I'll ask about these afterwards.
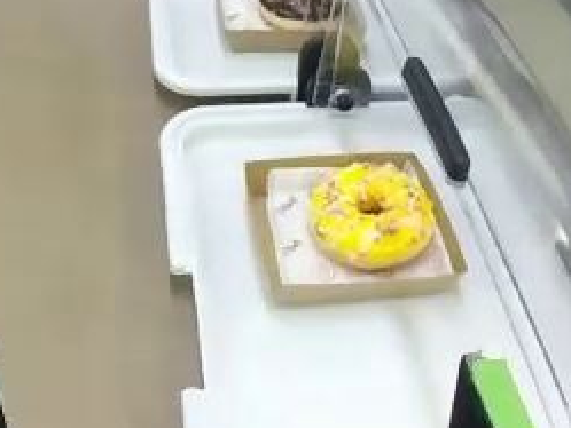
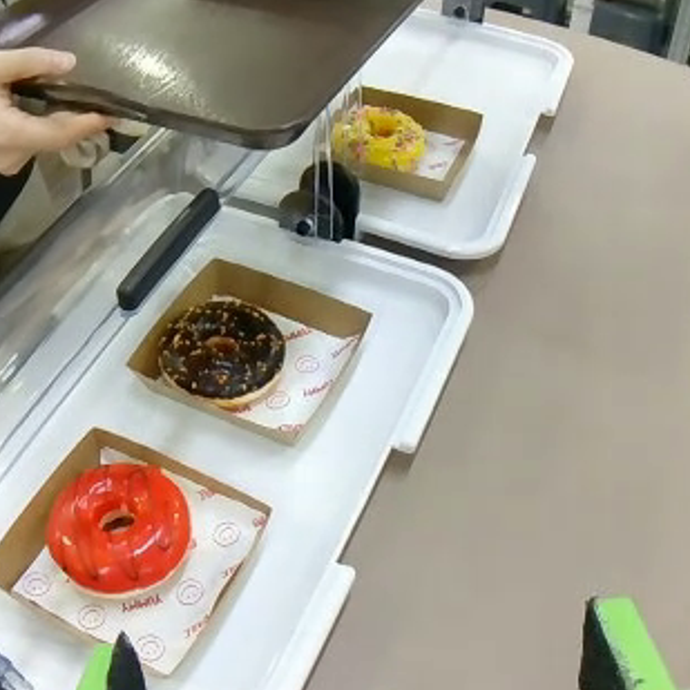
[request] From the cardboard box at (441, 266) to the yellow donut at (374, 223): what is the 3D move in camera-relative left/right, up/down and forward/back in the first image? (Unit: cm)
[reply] 5.1 cm left, then 3.3 cm up, then 0.1 cm forward.
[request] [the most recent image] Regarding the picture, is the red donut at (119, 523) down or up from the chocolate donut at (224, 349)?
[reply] Down.
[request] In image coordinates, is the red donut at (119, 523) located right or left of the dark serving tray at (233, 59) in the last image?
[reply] Left.
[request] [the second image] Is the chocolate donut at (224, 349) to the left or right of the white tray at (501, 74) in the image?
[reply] Left.
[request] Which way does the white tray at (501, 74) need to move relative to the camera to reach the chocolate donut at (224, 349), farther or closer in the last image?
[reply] Closer.
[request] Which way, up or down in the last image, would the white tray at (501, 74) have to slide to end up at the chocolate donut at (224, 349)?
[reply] Down.
